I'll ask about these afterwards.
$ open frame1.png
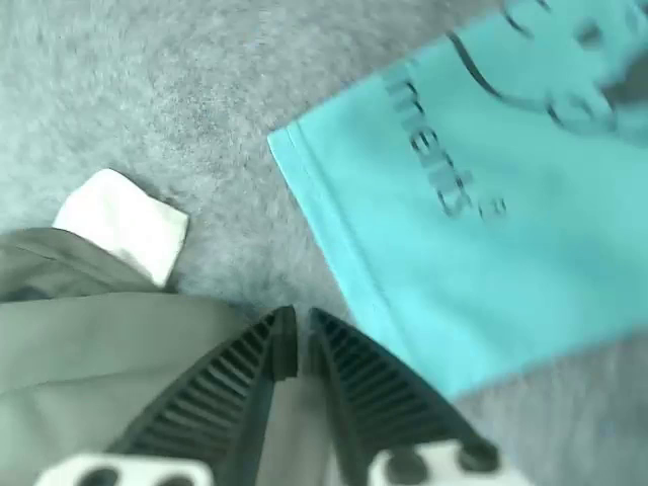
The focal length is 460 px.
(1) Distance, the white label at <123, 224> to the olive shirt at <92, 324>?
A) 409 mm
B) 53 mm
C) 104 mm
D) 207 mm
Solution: B
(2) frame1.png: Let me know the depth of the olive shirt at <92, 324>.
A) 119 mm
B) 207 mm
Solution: B
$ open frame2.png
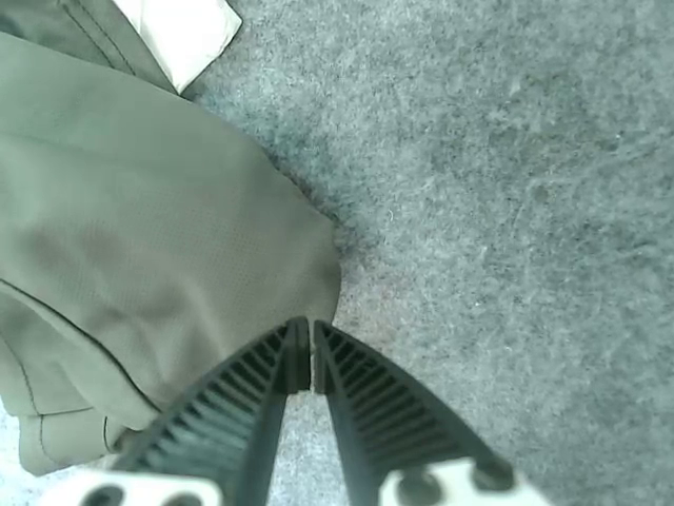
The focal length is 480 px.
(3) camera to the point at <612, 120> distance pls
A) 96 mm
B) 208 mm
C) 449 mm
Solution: B
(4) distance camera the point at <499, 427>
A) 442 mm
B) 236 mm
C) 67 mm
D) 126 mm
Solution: B
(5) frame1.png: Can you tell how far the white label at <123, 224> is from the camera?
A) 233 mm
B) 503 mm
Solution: A
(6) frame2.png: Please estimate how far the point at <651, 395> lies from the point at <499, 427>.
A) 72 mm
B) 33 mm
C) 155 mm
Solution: A
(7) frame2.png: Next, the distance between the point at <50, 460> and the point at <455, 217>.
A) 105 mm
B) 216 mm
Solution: B
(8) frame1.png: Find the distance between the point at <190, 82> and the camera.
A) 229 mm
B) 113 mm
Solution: A
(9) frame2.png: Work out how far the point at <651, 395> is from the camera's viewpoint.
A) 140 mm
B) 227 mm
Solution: B
